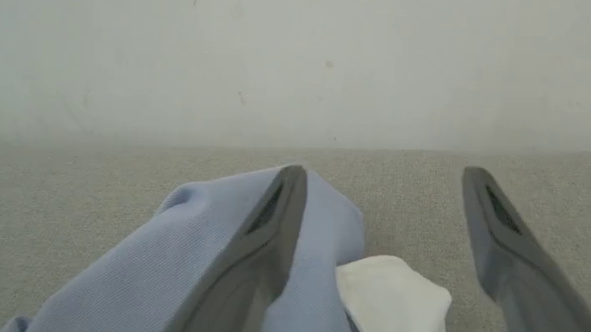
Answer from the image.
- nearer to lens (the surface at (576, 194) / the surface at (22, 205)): The surface at (576, 194).
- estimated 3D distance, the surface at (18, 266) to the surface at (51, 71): 39.0 cm.
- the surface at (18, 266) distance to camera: 31.9 cm.
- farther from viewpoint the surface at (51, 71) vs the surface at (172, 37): The surface at (51, 71).
